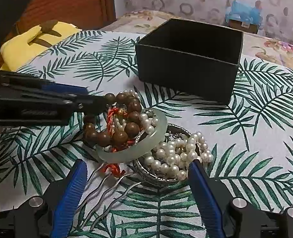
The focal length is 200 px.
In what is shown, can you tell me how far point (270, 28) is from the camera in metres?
1.573

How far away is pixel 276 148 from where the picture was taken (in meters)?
0.178

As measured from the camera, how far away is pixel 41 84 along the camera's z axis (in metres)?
0.190

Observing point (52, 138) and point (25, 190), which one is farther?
point (52, 138)

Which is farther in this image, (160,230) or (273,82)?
(273,82)

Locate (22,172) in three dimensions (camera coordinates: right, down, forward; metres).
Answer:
(-0.128, 0.057, 0.170)

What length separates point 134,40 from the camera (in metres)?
0.379

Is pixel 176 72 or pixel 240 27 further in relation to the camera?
pixel 240 27

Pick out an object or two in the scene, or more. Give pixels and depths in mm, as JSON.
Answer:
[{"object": "palm-leaf printed cloth", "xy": [282, 123], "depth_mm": 203}]

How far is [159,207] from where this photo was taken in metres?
0.148

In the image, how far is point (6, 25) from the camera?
0.096 m

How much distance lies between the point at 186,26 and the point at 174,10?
6.404ft

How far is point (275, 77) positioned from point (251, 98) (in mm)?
91

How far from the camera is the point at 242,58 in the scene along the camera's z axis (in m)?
0.313

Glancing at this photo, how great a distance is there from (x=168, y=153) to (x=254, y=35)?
1.376 m

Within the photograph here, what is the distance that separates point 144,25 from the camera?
1187 millimetres

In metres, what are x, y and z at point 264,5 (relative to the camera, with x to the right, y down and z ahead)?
(1.211, -1.123, 1.475)

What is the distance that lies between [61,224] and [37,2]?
41.46 inches
